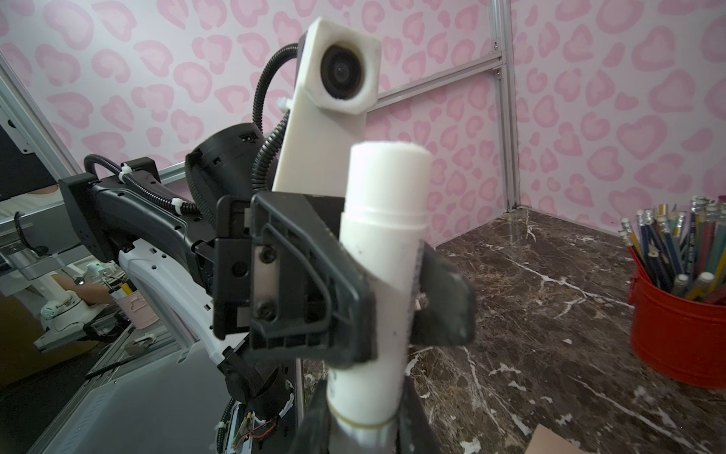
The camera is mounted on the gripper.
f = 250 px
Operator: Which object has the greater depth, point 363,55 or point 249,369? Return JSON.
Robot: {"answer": "point 249,369"}
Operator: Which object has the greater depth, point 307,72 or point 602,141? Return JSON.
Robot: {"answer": "point 602,141"}
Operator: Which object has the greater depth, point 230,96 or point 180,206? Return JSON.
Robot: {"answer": "point 230,96"}
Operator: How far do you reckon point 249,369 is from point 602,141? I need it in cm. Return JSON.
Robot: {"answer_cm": 78.3}
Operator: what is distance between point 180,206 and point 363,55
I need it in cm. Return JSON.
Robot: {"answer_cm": 26.0}
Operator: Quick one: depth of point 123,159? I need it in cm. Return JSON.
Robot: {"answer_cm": 54.6}
